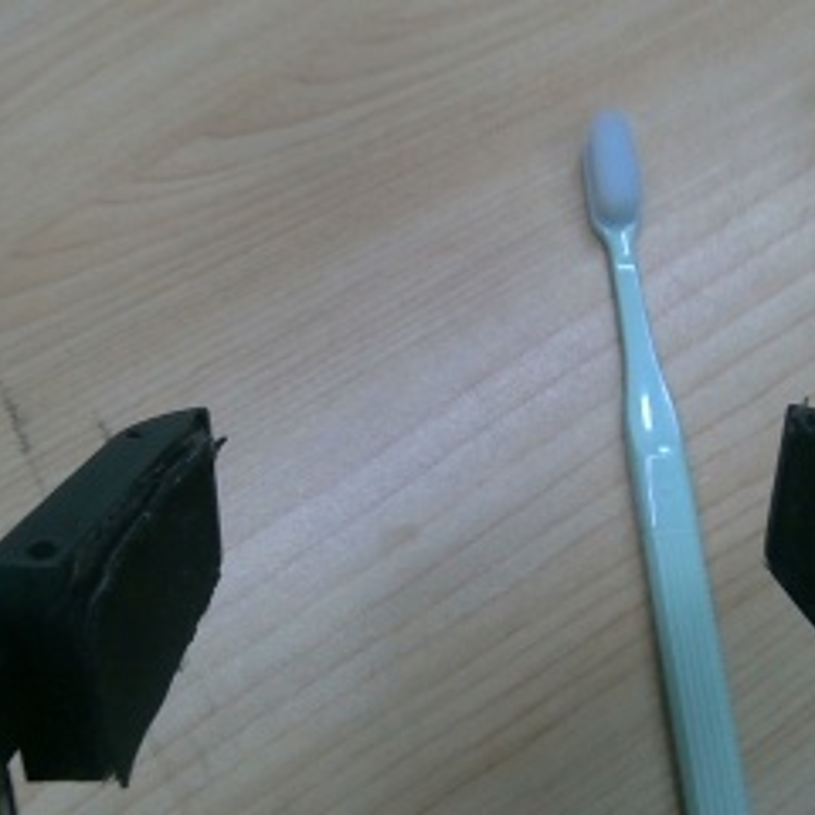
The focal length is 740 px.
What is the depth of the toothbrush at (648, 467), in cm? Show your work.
Actual span ~ 1.3 cm
Edge pixels: (628, 471), (685, 461)
Span in the image = sqrt((685 - 628)**2 + (471 - 461)**2) = 58 px
Distance from the camera = focal length * actual span / span in the image = 740 * 1.3 / 58 = 16.6 cm
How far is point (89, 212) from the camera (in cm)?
20.6
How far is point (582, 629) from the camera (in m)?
0.17
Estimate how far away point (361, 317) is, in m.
0.19
